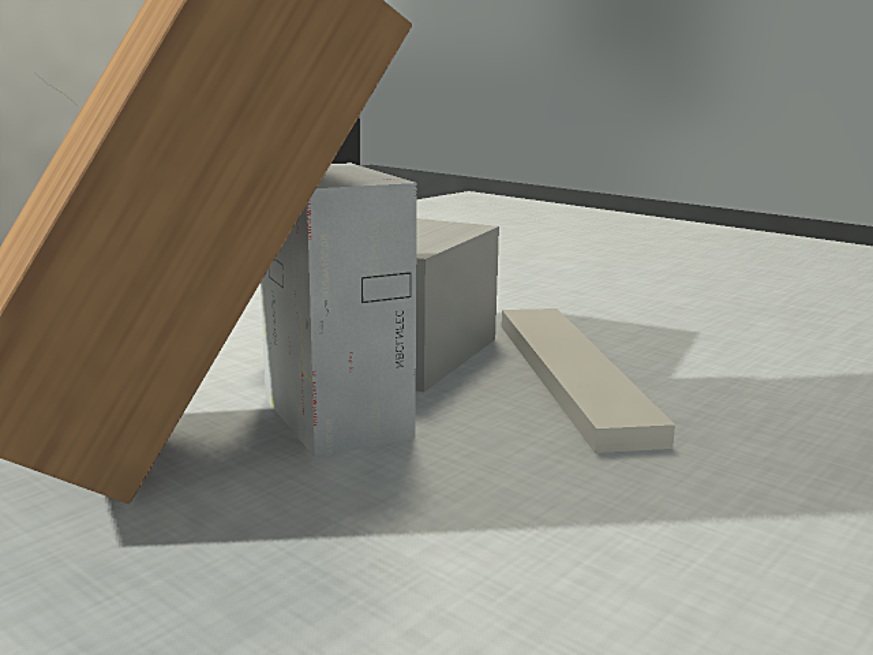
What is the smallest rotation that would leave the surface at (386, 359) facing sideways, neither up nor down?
0 degrees
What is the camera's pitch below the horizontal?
17 degrees
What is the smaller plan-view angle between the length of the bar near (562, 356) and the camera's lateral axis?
81 degrees
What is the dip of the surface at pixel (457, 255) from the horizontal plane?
90 degrees
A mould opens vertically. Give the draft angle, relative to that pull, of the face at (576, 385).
90 degrees
